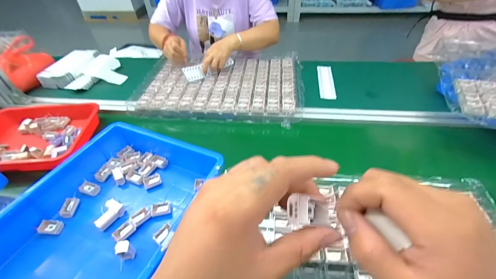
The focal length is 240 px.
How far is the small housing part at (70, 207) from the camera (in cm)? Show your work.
Edges: (74, 197), (63, 218)
True size ≈ 4.6 cm
Apparent size = √((74 − 63)² + (218 − 197)²) = 24 px
Depth = focal length × true size / apparent size = 240 × 4.6 / 24 = 46.0 cm
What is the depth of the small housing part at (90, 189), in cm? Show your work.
Edges: (80, 185), (99, 192)
True size ≈ 4.2 cm
Apparent size = √((99 − 80)² + (192 − 185)²) = 20 px
Depth = focal length × true size / apparent size = 240 × 4.2 / 20 = 50.4 cm
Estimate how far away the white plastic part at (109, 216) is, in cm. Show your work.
Edges: (118, 201), (101, 230)
True size ≈ 6.3 cm
Apparent size = √((118 − 101)² + (230 − 201)²) = 34 px
Depth = focal length × true size / apparent size = 240 × 6.3 / 34 = 44.5 cm
